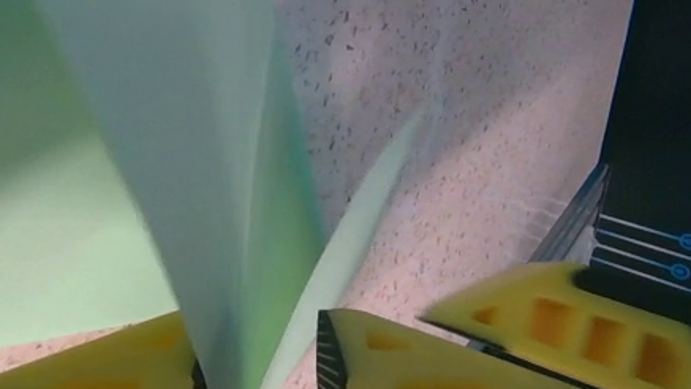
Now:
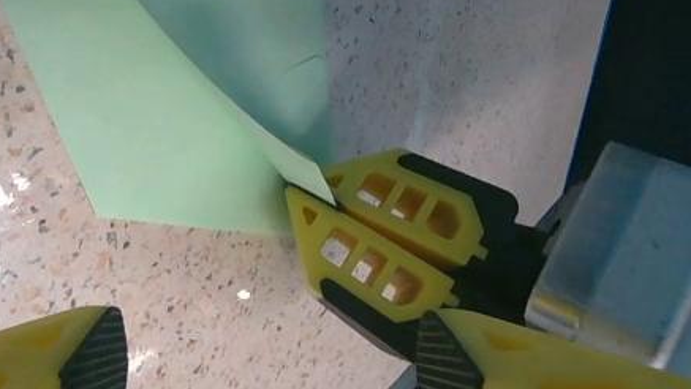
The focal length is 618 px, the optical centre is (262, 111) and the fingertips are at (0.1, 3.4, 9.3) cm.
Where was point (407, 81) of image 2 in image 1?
[404, 102]
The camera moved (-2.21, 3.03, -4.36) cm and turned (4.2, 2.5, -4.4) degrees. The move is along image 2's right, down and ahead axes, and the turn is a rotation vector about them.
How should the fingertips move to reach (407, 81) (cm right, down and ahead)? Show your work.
Same point in image 1: (404, 102)
Lens distortion: small
Without the rotation = (404, 102) rotated by (-4.2, -2.5, 4.4) degrees = (375, 157)
Parallax in y = 157 - 81 = 76 px
Pixels from centre = 157 - 111 = 46 px
Depth = (focal length × move down - pixels from centre × move ahead) / parallax = (618 × 3.03 - 46 × (-4.36)) / 76 = (1872.54 - (-200.56)) / 76 = 2073.1 / 76 = 27.3 cm
Right of the camera = (x - centre x) × depth / focal length = (407 - 262) × 27.3 / 618 = 6.4 cm
Down from the camera = (y - centre y) × depth / focal length = (81 - 111) × 27.3 / 618 = -1.3 cm
From the fingertips = (right, down, depth) - fingertips = (6.4, -1.3, 27.3) - (0.1, 3.4, 9.3) = (6.3, -4.7, 18.0) cm
Between the fingers? no
